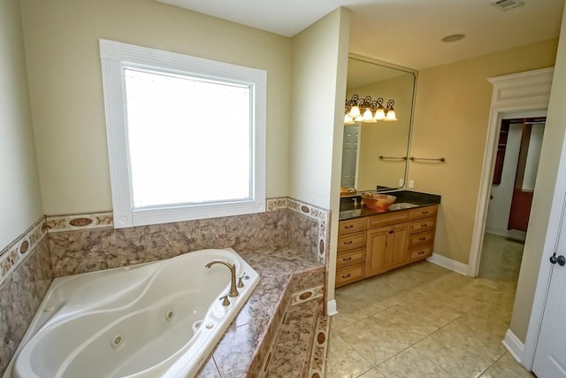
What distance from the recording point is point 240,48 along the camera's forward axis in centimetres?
232

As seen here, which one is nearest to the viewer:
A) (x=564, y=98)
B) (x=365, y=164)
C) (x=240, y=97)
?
(x=564, y=98)

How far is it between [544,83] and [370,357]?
2.96 metres

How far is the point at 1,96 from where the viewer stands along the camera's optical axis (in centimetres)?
129

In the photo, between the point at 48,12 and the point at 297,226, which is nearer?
the point at 48,12

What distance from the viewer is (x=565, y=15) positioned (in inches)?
64.1

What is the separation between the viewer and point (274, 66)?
2.50 m

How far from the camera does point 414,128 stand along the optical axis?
11.6 feet

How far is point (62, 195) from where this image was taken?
185cm

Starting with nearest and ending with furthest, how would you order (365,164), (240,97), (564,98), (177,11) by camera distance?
(564,98), (177,11), (240,97), (365,164)

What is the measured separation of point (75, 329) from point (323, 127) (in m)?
2.24

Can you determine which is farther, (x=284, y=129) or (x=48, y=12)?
(x=284, y=129)

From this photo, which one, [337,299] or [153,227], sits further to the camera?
[337,299]

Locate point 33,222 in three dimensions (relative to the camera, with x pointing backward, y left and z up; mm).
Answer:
(-1595, 1599, -215)

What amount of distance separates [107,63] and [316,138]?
172 centimetres

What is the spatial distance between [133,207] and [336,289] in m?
2.17

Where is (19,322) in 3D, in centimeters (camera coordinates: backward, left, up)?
(-133, 140, -71)

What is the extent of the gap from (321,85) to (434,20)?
1084 millimetres

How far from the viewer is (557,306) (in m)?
1.56

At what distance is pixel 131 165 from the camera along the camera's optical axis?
205 centimetres

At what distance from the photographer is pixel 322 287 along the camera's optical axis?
229 cm

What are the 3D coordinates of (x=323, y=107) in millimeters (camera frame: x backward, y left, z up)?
(-2160, -349, 705)

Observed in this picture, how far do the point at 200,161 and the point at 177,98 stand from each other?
0.57m
